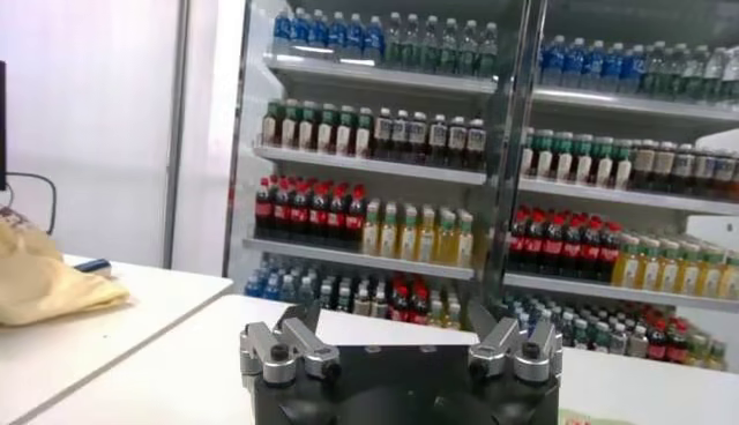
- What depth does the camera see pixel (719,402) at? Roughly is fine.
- ~52 cm
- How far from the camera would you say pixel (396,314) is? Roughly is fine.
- ~146 cm
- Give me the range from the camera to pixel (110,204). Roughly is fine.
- ~216 cm
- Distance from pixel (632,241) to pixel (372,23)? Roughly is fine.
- ~130 cm
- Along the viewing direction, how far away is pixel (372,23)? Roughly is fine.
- ~148 cm
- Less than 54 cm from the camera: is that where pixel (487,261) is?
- no
